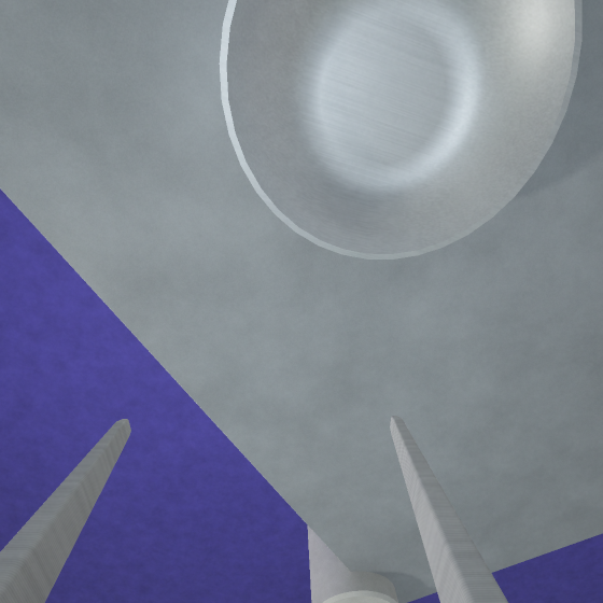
range to the bowl near (x=394, y=112) - 18.4cm
range to the spot at pixel (x=325, y=447) - 28.4cm
range to the spot at pixel (x=535, y=146) - 16.8cm
range to the spot at pixel (x=171, y=101) - 18.2cm
